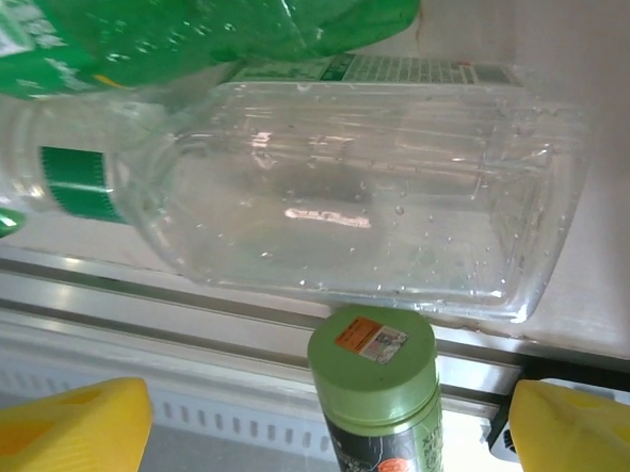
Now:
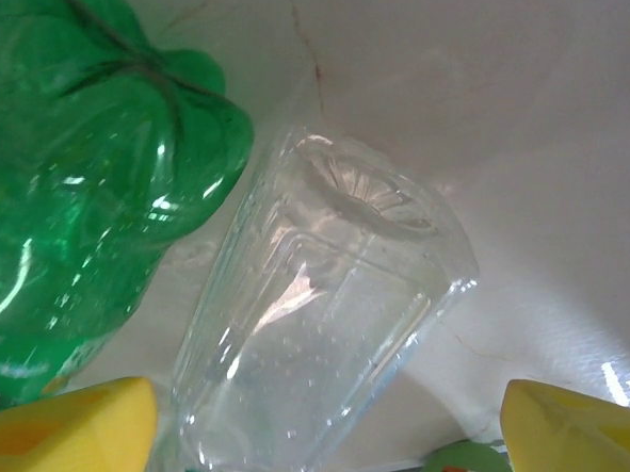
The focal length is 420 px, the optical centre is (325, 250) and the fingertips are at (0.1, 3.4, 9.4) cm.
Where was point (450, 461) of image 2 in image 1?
[366, 314]
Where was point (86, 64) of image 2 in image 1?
out of view
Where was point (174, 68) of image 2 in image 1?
out of view
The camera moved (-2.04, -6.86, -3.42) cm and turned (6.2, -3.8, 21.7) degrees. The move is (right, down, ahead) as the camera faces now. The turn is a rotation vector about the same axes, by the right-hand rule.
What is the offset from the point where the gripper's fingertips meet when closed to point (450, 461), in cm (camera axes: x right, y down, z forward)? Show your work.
In image 1: (366, 314)
Lens distortion: small
Without the rotation = (366, 314) rotated by (-6.2, 3.8, -21.7) degrees = (425, 335)
Disparity in y = 335 − 461 = -126 px
Pixels from centre = 335 − 250 = 85 px
Depth = (focal length × move down − pixels from centre × move ahead) ÷ disparity = (420 × (-6.86) − 85 × (-3.42)) ÷ (-126) = (-2881.2 − (-290.7)) ÷ (-126) = -2590.5 ÷ (-126) = 20.6 cm
Right of the camera ≈ 6.2 cm
Down from the camera ≈ 10.5 cm
Offset = (right, down, depth) − fingertips = (6.2, 10.5, 20.6) − (0.1, 3.4, 9.4) = (6.1, 7.1, 11.2) cm
Would the fingertips close on that exact spot? no
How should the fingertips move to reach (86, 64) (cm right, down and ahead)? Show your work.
In image 1: out of view, so can't triangulate
Depth ≈ 9.2 cm
Right of the camera = (x − centre x) × depth ÷ focal length = (86 − 325) × 9.2 ÷ 420 = -5.2 cm
Down from the camera = (y − centre y) × depth ÷ focal length = (64 − 250) × 9.2 ÷ 420 = -4.1 cm
Offset = (right, down, depth) − fingertips = (-5.2, -4.1, 9.2) − (0.1, 3.4, 9.4) = (-5.3, -7.5, -0.2) cm
Would the fingertips close on that exact spot? no
